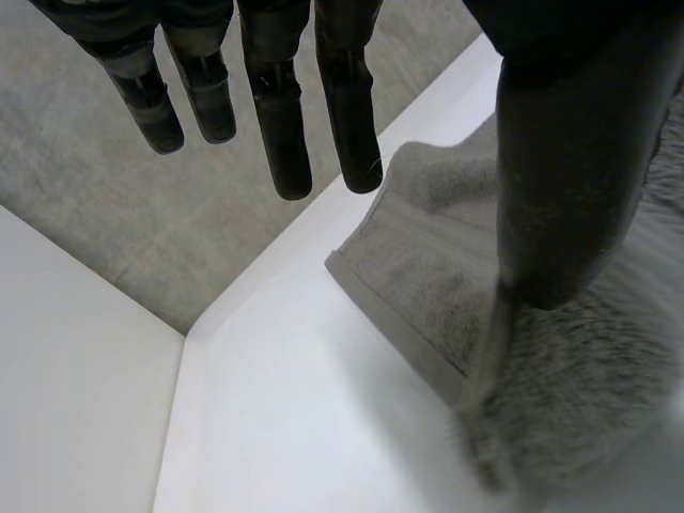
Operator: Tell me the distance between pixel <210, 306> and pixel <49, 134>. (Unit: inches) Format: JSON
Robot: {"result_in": 13.3}
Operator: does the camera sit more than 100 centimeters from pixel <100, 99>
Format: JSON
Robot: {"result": false}
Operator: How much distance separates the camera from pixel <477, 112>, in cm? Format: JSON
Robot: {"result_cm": 48.2}
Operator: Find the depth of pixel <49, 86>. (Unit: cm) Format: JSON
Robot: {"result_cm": 56.4}
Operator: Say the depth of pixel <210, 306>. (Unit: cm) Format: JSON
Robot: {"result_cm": 70.1}
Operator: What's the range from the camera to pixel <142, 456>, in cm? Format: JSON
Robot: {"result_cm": 42.6}
